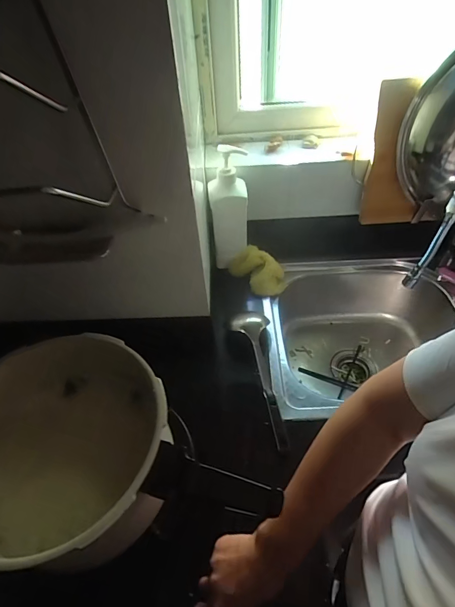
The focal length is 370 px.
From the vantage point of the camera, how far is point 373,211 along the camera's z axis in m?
0.807

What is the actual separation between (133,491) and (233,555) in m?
0.152

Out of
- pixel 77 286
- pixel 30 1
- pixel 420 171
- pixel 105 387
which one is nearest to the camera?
pixel 30 1

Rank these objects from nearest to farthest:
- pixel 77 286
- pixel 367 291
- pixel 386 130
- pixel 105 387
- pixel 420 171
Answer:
pixel 105 387 < pixel 77 286 < pixel 386 130 < pixel 420 171 < pixel 367 291

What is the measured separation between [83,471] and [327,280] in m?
0.675

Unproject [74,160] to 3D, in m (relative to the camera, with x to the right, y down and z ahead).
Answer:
(-0.183, -0.171, 0.441)

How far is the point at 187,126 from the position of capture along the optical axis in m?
0.814

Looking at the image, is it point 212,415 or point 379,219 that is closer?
point 212,415

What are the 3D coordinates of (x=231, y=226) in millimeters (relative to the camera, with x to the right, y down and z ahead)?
(8, -169, 811)

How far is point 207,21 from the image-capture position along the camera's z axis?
66.0cm

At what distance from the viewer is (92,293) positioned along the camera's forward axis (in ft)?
2.052

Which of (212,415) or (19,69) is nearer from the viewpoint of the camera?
(19,69)

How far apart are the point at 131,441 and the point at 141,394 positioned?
0.063 m

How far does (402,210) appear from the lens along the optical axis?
31.84 inches

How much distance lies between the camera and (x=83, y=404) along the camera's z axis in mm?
513

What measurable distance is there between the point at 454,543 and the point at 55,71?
0.516 metres

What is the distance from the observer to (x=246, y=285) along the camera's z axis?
2.944ft

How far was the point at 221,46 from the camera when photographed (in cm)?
69.3

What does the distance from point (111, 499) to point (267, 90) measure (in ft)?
2.889

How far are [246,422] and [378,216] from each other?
53.2cm

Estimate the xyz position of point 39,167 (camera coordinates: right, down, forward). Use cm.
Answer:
(-23.7, -17.2, 46.4)

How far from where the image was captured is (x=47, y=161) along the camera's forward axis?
17.85 inches

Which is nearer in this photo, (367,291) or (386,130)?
(386,130)
